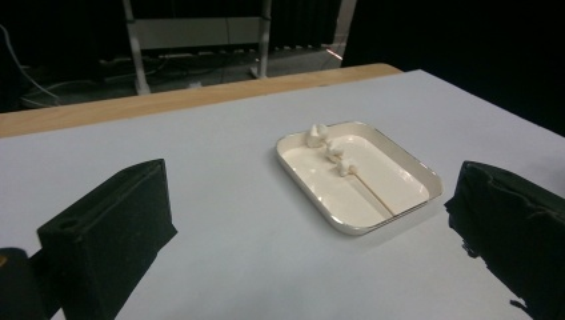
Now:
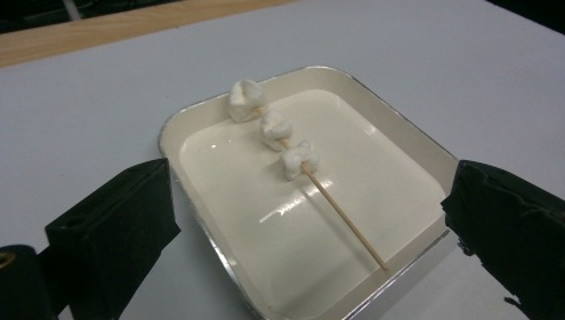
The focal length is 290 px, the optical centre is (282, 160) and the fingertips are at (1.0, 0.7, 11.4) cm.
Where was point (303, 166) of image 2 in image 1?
[350, 168]
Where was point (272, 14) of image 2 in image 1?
[322, 90]
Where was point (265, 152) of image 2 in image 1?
[327, 163]
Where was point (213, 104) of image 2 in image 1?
[299, 136]
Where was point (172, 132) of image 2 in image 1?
[281, 146]
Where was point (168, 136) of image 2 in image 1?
[279, 148]
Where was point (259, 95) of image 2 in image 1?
[326, 132]
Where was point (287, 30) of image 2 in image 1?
[333, 101]
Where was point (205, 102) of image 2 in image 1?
[296, 134]
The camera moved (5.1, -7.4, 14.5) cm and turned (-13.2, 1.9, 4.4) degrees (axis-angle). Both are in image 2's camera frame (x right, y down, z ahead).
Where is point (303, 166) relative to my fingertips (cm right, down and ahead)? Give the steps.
Match in image 1: (350, 168)
Lens distortion: small
Corrected for the turn = (350, 168) rotated by (13.2, -1.9, -4.4) degrees = (339, 96)
Shift in y = 96 - 166 = -70 px
Pixels from centre = 96 - 160 = -64 px
Depth = (focal length * move down - pixels from centre * move ahead) / shift = (290 * (-7.4) - (-64) * 14.5) / (-70) = (-2146 - (-928)) / (-70) = -1218 / (-70) = 17.4 cm
Right of the camera = (x - centre x) * depth / focal length = (303 - 282) * 17.4 / 290 = 1.3 cm
Down from the camera = (y - centre y) * depth / focal length = (166 - 160) * 17.4 / 290 = 0.4 cm
From the fingertips = (right, down, depth) - fingertips = (1.3, 0.4, 17.4) - (1.0, 0.7, 11.4) = (0.3, -0.3, 6.0) cm
Would closing now pinch that exact spot? no
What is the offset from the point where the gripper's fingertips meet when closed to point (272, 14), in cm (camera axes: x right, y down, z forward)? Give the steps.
Match in image 1: (322, 90)
Lens distortion: small
Corrected for the turn = (322, 90) rotated by (13.2, -1.9, -4.4) degrees = (307, 11)
Shift in x = 307 - 272 = 35 px
Pixels from centre = 307 - 282 = 25 px
Depth = (focal length * move right - pixels from centre * move ahead) / shift = (290 * 5.1 - 25 * 14.5) / 35 = (1479 - 362.5) / 35 = 1116.5 / 35 = 31.9 cm
Right of the camera ~ -1.1 cm
Down from the camera ~ -16.2 cm
From the fingertips = (right, down, depth) - fingertips = (-1.1, -16.2, 31.9) - (1.0, 0.7, 11.4) = (-2.1, -16.9, 20.5) cm
Would closing now pinch that exact spot? no
